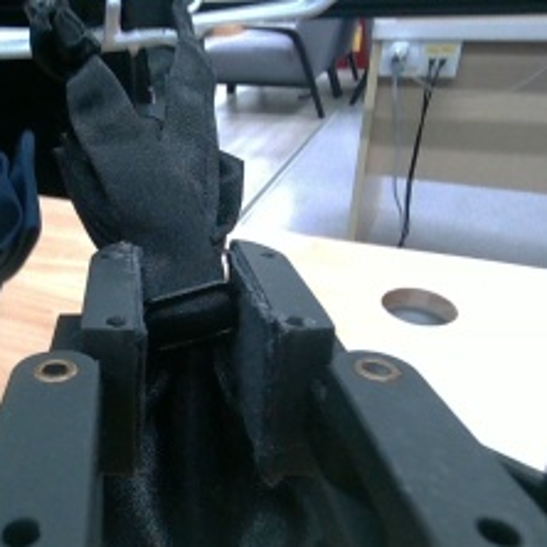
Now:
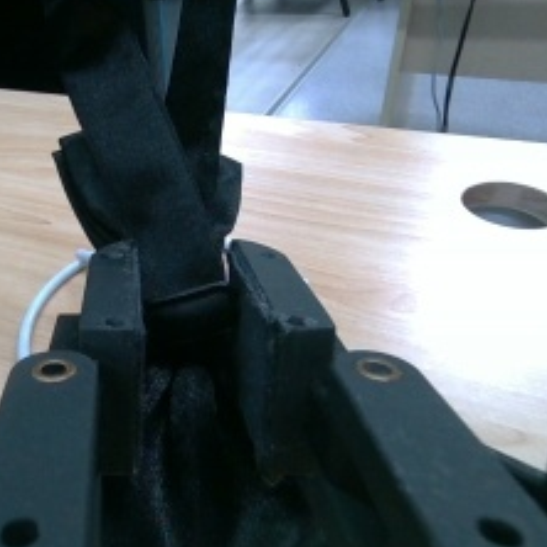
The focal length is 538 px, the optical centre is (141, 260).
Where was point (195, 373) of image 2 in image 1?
moved
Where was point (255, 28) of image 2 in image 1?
[237, 125]
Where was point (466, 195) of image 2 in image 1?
[386, 298]
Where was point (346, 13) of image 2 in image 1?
[320, 115]
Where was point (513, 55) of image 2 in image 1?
[463, 163]
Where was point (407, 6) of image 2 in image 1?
[368, 118]
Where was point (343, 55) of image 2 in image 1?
[318, 153]
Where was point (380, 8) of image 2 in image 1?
[351, 112]
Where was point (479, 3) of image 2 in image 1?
[429, 119]
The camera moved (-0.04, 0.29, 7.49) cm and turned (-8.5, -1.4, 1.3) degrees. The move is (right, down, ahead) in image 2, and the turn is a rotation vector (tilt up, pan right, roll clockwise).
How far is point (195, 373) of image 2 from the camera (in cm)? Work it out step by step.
Same point in image 1: it moved, so can't triangulate
Depth: about 9.5 cm
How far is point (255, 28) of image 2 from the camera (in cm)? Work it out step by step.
Same point in image 1: (237, 125)
Lens distortion: small
Corrected for the turn = (237, 125) rotated by (8.5, 1.4, -1.3) degrees = (252, 33)
Shift in y = 33 - 28 = 5 px, too small to triangulate
Depth: about 274.0 cm
